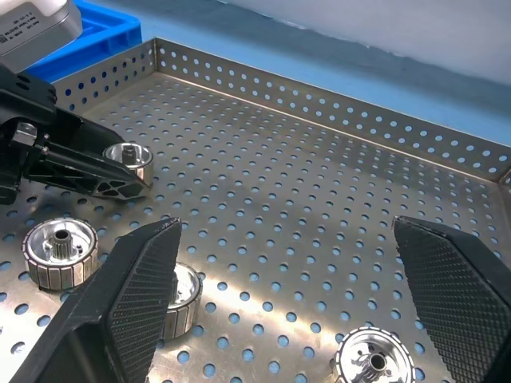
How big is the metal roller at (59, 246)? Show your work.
True size ≈ 4.6 cm
Endpoints: (53, 219), (70, 287)
Size in pixels = √((70 − 53)² + (287 − 219)²) = 70 px
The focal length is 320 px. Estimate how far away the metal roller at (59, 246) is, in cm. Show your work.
Distance from the camera = focal length × true size ÷ size in pixels = 320 × 4.6 ÷ 70 = 21.0 cm
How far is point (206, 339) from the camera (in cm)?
20.7
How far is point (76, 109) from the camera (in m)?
0.337
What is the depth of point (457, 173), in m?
0.373
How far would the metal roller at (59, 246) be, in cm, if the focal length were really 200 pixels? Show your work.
Distance from the camera = focal length × true size ÷ size in pixels = 200 × 4.6 ÷ 70 = 13.1 cm
